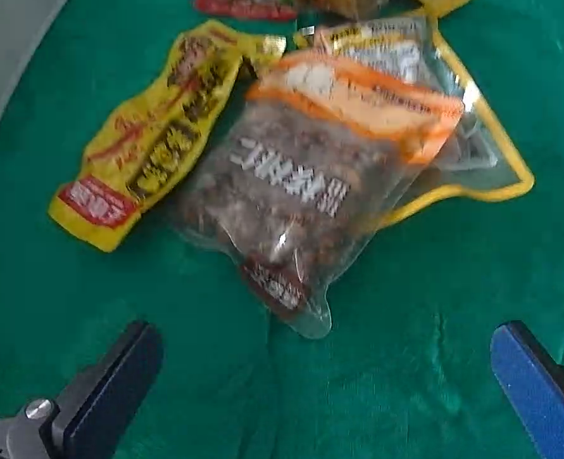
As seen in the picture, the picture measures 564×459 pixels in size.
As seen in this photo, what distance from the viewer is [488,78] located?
0.760 feet

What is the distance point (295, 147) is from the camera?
16.4 cm

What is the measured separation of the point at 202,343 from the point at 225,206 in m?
0.060

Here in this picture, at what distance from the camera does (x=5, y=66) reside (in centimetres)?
21.5

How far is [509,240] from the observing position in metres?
0.182

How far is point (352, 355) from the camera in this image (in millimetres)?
160

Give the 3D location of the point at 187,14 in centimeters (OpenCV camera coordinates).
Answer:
(-7.4, -15.7, 25.2)

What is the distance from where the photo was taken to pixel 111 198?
0.172m

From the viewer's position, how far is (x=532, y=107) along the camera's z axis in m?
0.223

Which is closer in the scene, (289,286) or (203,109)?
(289,286)

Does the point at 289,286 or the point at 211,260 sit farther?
the point at 211,260

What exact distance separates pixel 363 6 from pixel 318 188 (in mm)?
150

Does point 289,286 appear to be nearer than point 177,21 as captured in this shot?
Yes

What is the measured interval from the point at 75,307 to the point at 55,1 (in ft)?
0.879

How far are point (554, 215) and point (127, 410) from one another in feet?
0.755

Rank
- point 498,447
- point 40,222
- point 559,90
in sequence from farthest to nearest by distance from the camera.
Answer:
point 559,90
point 40,222
point 498,447

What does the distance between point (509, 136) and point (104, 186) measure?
234 millimetres

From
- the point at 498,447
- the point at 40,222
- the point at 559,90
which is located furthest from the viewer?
the point at 559,90

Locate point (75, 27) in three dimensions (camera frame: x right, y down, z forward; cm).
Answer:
(-17.1, -15.7, 25.0)

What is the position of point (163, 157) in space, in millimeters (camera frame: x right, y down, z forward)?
(-58, -34, 181)

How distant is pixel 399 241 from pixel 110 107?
0.606ft

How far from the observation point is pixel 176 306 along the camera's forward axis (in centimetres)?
16.8

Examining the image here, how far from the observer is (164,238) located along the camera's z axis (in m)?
0.180
